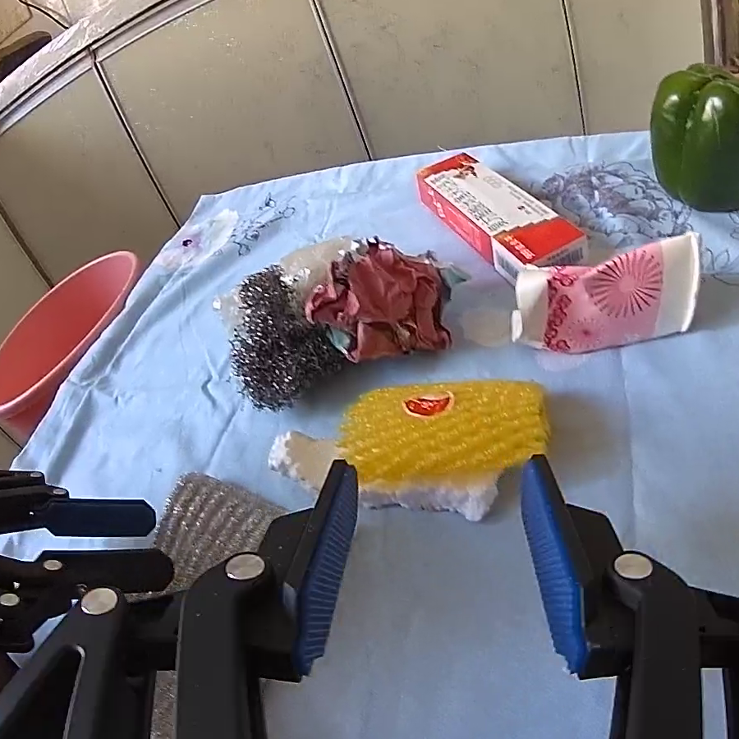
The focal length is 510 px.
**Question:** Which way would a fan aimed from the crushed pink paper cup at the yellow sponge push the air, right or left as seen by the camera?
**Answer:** Left

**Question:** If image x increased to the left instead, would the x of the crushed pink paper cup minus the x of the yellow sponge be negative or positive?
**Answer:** Negative

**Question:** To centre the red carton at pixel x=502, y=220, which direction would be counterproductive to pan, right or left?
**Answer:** Left

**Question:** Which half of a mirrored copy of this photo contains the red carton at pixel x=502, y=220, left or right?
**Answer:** Left

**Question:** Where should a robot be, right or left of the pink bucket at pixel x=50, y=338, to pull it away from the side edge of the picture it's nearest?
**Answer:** Right

